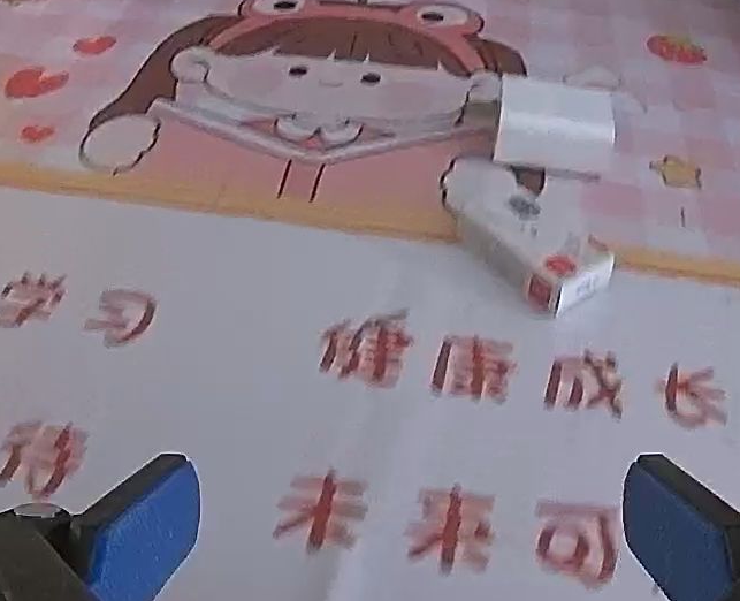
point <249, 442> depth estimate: 253 millimetres
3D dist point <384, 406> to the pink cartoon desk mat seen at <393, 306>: 45 millimetres
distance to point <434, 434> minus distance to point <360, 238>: -66 millimetres
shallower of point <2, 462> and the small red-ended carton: Point <2, 462>
